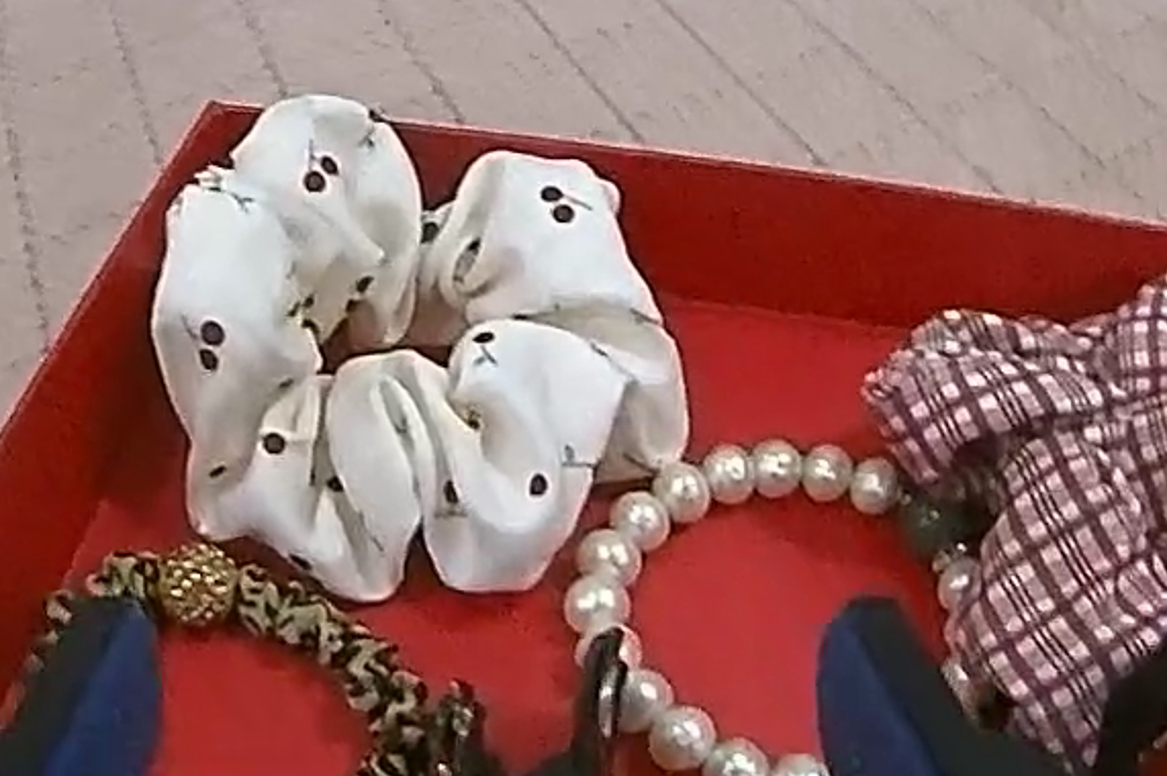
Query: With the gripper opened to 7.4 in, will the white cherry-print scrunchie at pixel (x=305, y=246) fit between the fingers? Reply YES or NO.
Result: YES.
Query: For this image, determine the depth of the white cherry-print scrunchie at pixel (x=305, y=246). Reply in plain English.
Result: Maybe 7.8 in.
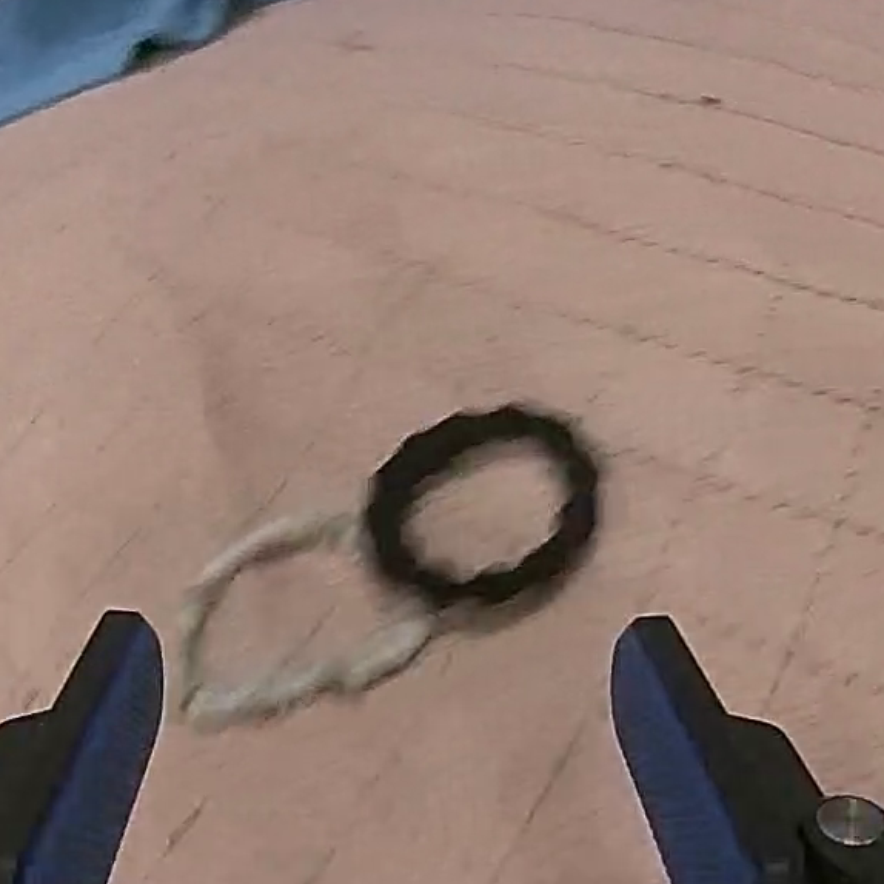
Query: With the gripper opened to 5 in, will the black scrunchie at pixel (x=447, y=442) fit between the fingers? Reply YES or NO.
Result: YES.
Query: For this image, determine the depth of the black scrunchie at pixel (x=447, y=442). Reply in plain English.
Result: Maybe 9.4 in.
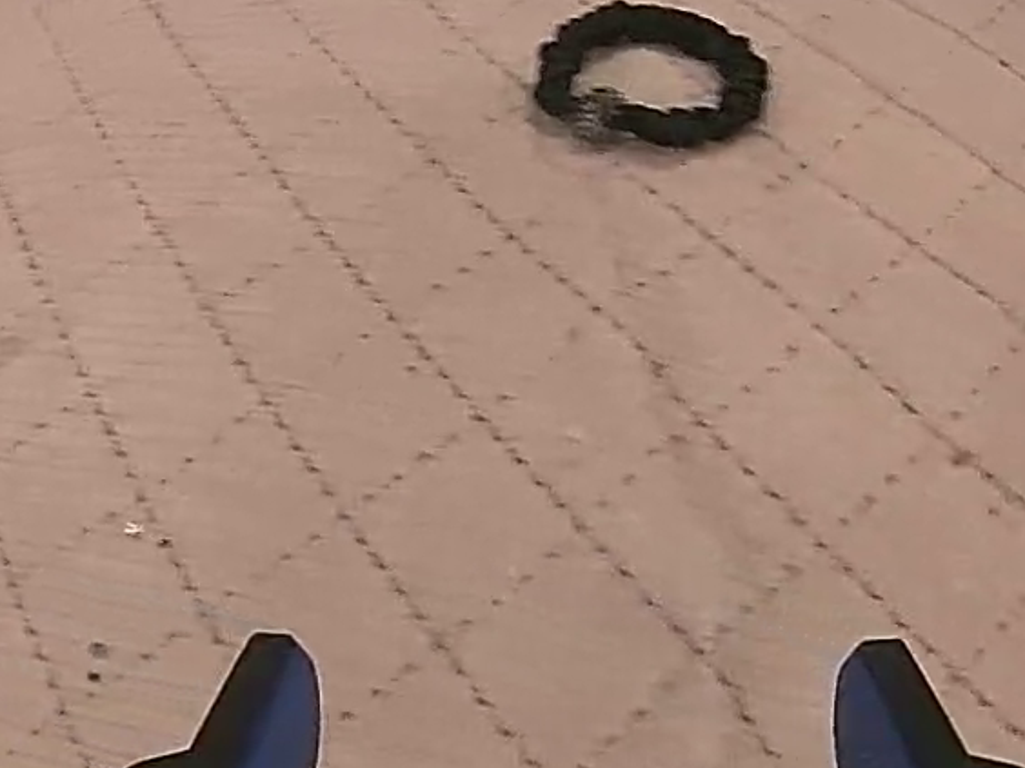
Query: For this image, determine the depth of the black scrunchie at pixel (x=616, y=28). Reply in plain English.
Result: Maybe 11.3 in.
